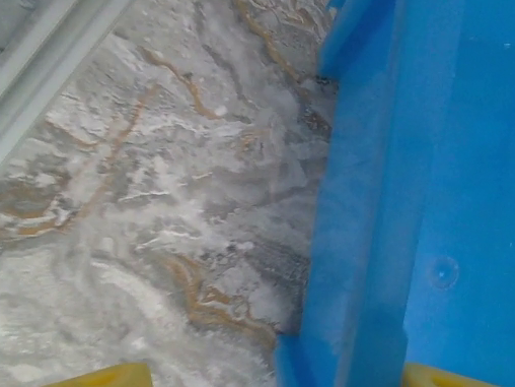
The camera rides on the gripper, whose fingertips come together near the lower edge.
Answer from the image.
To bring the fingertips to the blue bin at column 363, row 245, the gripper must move 18 mm to the right, 36 mm up and 2 mm forward.
